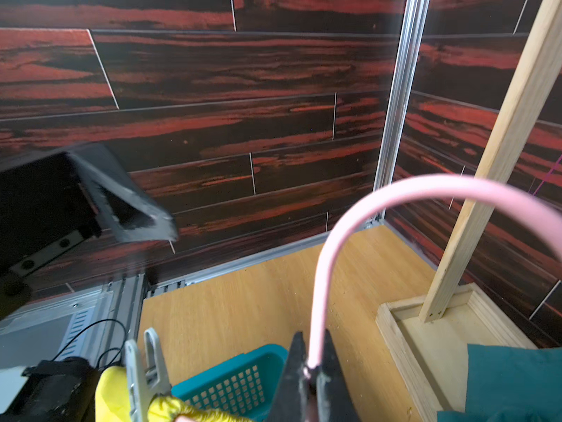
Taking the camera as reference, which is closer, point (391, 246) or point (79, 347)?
point (79, 347)

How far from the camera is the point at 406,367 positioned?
1.297 feet

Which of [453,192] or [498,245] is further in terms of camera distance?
[498,245]

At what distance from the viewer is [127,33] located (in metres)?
0.422

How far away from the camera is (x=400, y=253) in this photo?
656 millimetres

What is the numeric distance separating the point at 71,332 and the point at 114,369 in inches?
16.12

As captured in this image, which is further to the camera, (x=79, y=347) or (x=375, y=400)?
(x=79, y=347)

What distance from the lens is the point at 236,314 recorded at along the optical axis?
548 mm

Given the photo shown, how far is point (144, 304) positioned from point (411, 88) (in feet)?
2.737

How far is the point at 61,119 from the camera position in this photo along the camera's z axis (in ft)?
1.496

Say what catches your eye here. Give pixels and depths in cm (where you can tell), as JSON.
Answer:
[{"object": "pale clothespin", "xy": [135, 385], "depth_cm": 22.0}, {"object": "pink hanger", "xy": [437, 183]}]

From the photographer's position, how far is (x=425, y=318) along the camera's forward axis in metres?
0.466

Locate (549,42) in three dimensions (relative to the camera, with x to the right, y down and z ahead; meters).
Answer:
(0.276, -0.163, 0.214)

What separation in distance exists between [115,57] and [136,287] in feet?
1.543

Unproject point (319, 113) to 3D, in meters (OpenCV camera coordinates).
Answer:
(0.102, -0.231, 0.589)

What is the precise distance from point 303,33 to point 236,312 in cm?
58.6

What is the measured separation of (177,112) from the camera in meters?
0.500

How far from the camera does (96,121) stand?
47.2 centimetres
